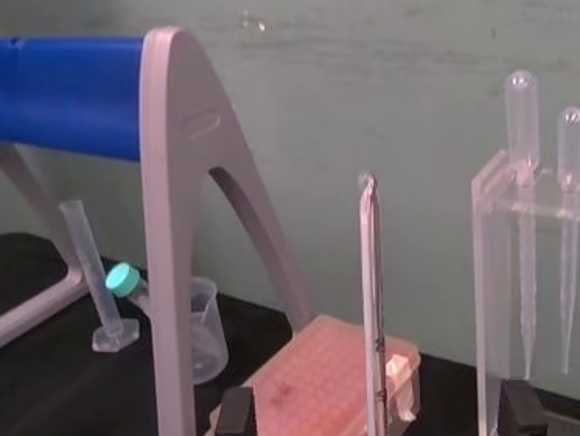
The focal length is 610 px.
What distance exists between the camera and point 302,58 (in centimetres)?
74.4

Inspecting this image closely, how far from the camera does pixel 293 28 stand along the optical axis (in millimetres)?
732

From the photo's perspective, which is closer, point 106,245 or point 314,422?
point 314,422

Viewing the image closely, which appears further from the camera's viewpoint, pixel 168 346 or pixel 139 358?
pixel 139 358

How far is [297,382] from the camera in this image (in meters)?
0.39

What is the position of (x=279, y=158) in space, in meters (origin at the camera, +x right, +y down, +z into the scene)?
(-0.014, -0.083, 0.844)

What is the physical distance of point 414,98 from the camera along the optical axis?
672mm

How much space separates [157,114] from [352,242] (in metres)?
0.54

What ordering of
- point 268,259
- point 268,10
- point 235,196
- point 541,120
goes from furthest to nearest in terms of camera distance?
point 268,10 > point 541,120 > point 268,259 > point 235,196

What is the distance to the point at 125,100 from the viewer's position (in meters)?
0.35

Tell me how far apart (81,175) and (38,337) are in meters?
0.62

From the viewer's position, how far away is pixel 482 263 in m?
0.32

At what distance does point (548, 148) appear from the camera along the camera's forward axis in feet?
1.96

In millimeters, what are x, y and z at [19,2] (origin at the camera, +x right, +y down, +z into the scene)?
(-458, -367, 1058)

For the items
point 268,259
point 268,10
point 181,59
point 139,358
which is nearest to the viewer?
point 181,59

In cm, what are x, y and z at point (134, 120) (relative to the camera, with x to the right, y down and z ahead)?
(-8.6, -5.5, 34.7)

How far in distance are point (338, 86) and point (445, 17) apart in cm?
16.6

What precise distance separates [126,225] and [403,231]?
57.3 centimetres

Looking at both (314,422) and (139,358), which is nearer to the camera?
(314,422)

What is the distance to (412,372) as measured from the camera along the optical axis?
400mm

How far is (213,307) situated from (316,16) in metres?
0.39

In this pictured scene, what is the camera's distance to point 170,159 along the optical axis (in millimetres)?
330

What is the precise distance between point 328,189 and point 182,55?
50.2cm
